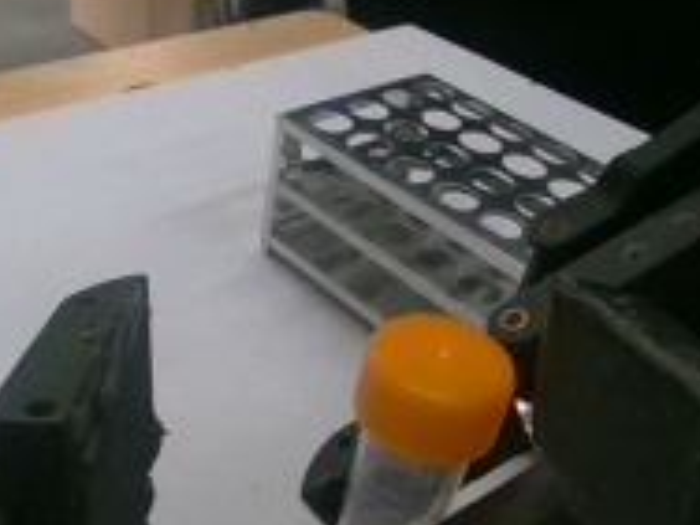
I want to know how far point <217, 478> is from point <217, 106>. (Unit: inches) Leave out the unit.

11.7

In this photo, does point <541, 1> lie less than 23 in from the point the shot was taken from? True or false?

false

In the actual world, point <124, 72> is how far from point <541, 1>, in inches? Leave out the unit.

34.5

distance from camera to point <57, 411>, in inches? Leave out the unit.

2.7

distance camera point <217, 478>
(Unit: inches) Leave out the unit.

10.9

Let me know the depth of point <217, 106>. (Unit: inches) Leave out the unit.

20.3

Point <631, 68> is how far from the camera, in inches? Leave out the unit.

47.8

